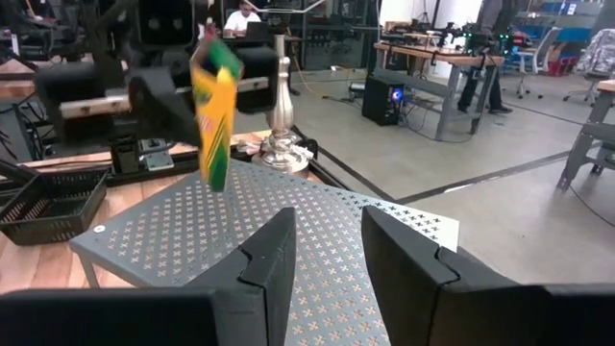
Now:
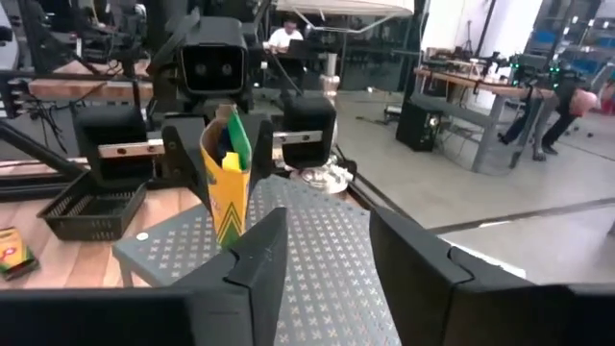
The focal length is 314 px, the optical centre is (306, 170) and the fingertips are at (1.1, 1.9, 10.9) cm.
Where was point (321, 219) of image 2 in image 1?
[288, 199]
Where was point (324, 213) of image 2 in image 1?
[290, 193]
